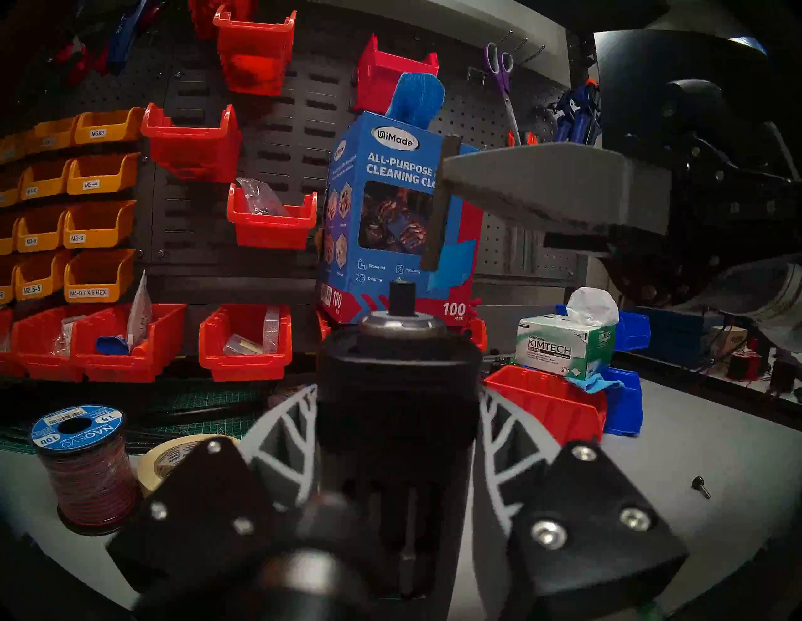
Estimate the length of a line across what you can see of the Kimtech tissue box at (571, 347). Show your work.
True span ≈ 15.7 cm
Opposite edges: (516, 337), (612, 355)
Span in the image = √((612 − 516)² + (355 − 337)²) = 98 px
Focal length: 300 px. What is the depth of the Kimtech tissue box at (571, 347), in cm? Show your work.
Depth = focal length × true span / span in the image = 300 × 15.7 / 98 = 48.1 cm
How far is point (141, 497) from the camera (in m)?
0.235
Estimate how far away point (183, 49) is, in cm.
39.1
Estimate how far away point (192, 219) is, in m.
0.449
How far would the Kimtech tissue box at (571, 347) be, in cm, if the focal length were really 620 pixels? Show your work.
Depth = focal length × true span / span in the image = 620 × 15.7 / 98 = 99.3 cm
